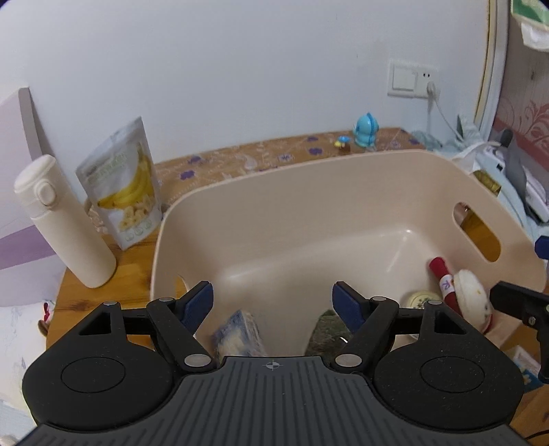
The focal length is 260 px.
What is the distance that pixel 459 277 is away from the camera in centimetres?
20.5

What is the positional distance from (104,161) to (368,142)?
47.1cm

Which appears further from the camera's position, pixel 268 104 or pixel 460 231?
pixel 268 104

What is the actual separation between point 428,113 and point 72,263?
0.826 m

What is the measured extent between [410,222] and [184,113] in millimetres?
441

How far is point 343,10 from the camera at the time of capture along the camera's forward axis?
36.1 cm

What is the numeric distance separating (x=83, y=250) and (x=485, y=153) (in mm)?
780

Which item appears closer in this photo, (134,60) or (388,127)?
(134,60)

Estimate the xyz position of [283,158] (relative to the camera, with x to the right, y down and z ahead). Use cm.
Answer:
(2.0, -12.5, 47.3)

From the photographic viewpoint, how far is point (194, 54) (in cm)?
37.6

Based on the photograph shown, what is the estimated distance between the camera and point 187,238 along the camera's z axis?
0.220 meters

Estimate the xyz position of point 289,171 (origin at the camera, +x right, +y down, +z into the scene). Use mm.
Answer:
(14, -48, 229)

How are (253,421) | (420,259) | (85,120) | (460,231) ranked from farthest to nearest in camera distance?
(85,120), (420,259), (460,231), (253,421)

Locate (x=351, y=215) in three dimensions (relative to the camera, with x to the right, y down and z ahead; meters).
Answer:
(0.089, -0.011, 0.283)

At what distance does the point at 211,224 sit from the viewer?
236 millimetres

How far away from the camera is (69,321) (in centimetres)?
24.4

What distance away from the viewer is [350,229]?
11.66 inches

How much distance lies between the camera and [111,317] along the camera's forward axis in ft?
0.247

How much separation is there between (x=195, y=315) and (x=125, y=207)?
10.17 inches

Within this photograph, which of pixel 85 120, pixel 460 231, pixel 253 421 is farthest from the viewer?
pixel 85 120

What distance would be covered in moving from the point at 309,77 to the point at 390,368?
52.6 cm

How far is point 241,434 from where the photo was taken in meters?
0.037

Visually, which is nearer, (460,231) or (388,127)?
(460,231)
